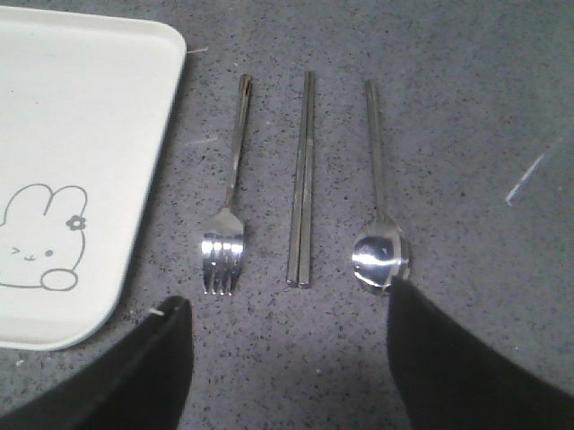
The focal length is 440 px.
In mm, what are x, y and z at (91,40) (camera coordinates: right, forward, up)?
(-157, 363, 134)

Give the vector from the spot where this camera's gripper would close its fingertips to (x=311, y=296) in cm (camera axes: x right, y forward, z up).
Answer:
(1.3, 14.7, -2.3)

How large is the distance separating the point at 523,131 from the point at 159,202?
279 mm

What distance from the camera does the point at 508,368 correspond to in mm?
77

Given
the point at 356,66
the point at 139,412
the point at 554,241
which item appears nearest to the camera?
the point at 139,412

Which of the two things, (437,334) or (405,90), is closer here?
(437,334)

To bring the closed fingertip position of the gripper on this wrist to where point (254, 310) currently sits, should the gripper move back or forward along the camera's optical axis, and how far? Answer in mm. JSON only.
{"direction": "forward", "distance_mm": 140}

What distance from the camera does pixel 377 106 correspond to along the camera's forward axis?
34.4cm

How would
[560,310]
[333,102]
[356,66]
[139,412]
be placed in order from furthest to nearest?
[356,66] > [333,102] > [560,310] > [139,412]

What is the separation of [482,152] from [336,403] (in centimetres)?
21.1

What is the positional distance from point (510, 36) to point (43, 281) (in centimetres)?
42.7

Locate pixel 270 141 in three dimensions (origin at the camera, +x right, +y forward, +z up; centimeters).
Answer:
(-1.0, 32.4, 4.7)

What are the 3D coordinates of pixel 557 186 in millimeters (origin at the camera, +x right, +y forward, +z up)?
(196, 319, 13)

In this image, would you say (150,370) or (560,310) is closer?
(150,370)

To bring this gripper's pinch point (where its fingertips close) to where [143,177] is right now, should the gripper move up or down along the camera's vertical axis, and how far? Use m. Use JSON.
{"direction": "up", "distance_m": 0.050}

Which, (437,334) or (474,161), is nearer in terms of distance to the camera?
(437,334)

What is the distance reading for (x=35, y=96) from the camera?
0.328 m

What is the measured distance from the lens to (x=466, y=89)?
36.7 centimetres

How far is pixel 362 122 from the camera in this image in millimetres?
340

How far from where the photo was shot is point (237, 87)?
1.151 feet

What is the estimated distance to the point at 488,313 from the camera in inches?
10.44

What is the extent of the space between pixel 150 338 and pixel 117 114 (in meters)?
0.270

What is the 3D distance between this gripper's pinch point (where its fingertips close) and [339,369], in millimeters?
142

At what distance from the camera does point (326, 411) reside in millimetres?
231

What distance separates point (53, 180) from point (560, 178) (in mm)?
352

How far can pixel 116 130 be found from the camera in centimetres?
31.7
